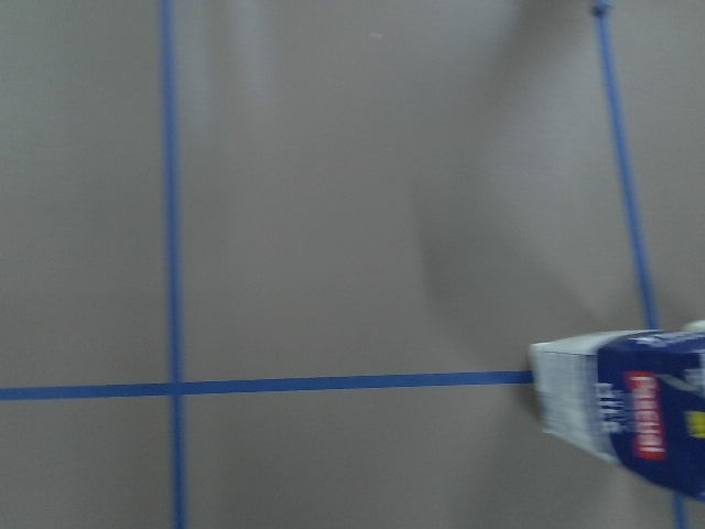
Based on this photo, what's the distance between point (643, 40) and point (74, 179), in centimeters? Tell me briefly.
Straight line: 52.7 cm.

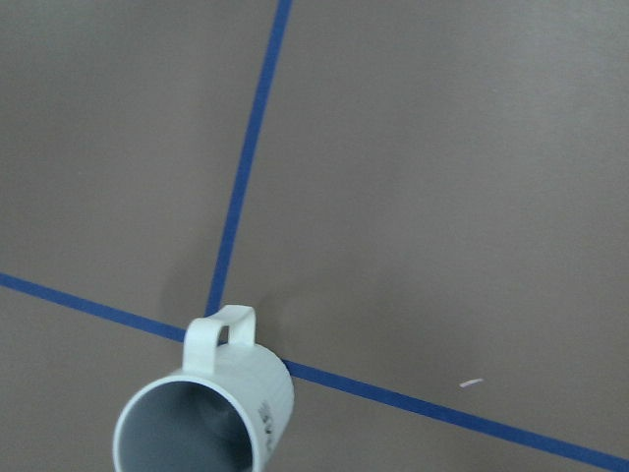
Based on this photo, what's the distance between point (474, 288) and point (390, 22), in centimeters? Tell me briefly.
Straight line: 19.2 cm.

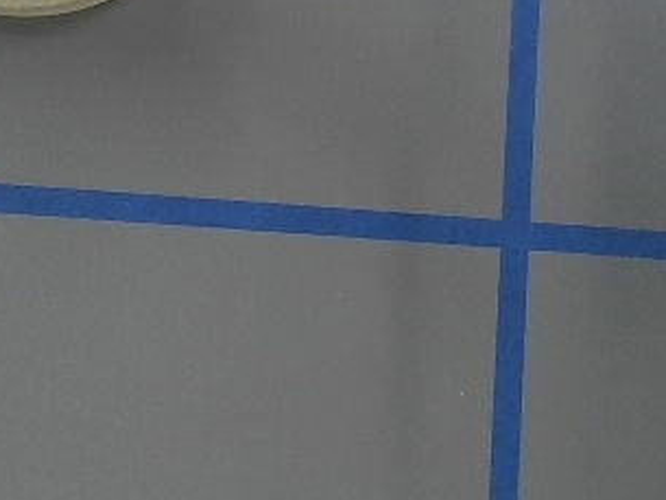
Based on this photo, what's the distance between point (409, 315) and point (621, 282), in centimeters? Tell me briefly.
Straight line: 7.5 cm.

